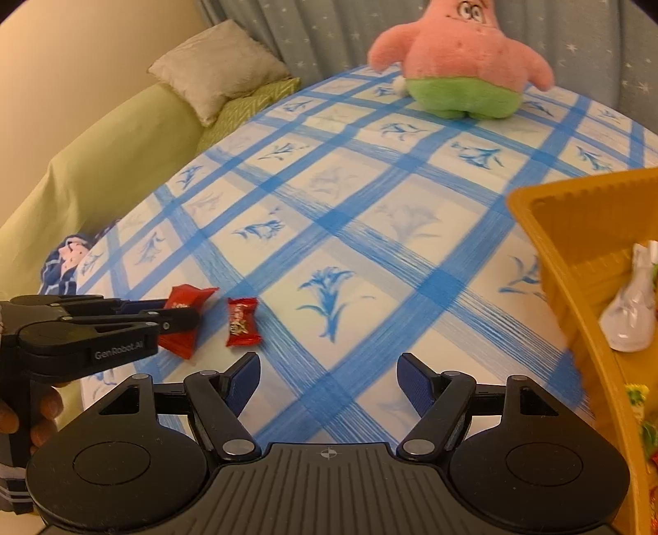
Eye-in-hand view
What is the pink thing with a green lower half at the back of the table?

A plush toy

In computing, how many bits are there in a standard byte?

Eight bits

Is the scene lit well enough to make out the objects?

Yes, the lighting is bright enough to see the objects clearly.

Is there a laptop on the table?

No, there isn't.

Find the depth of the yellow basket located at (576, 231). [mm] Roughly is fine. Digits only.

162

